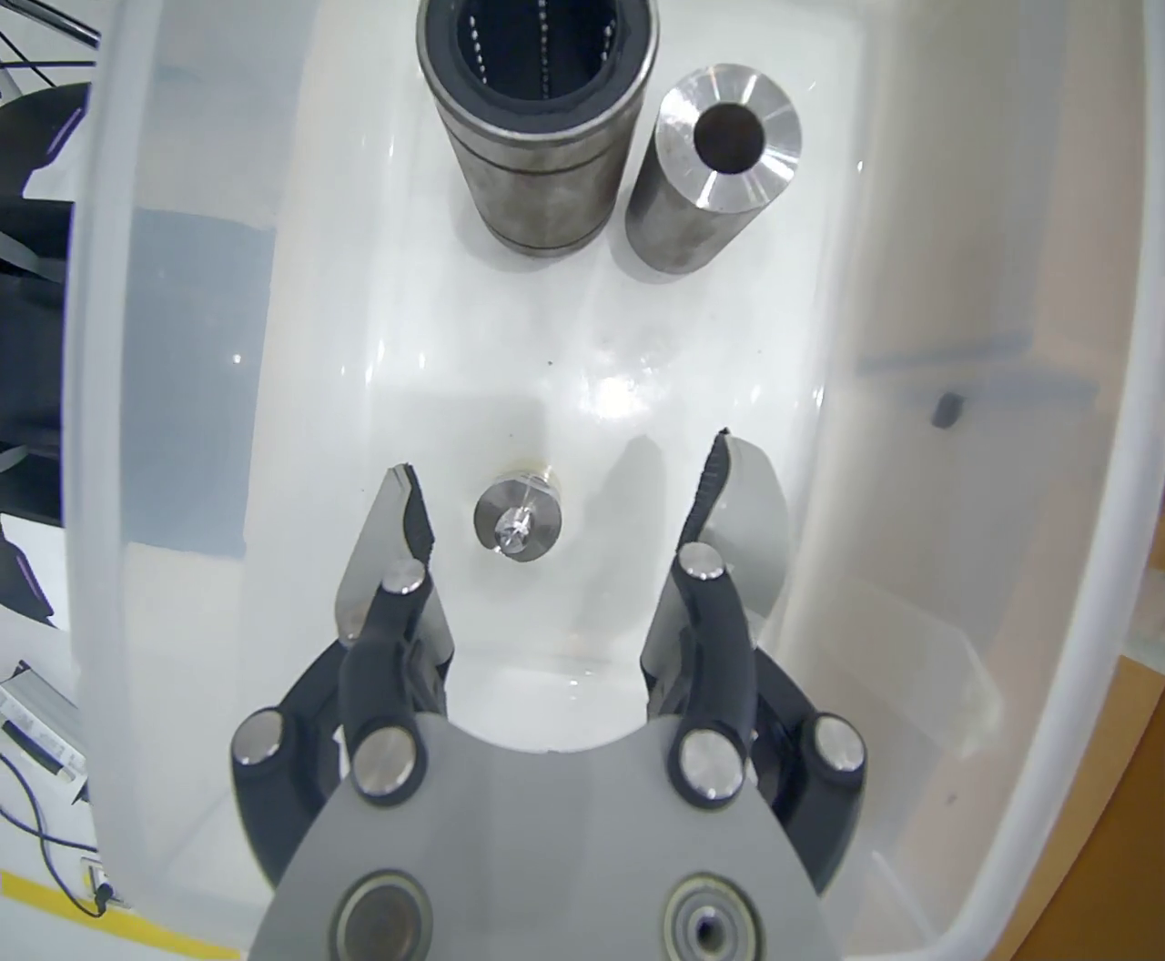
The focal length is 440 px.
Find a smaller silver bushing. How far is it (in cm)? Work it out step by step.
Pixel: (725, 138)
Edges: (647, 150), (779, 194)
Apparent size = √((779 - 647)² + (194 - 150)²) = 139 px
Actual size ≈ 3.6 cm
Depth = focal length · actual size / apparent size = 440 · 3.6 / 139 = 11.4 cm
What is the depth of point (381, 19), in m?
0.15
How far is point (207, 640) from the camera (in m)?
0.18
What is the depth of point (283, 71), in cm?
13.9
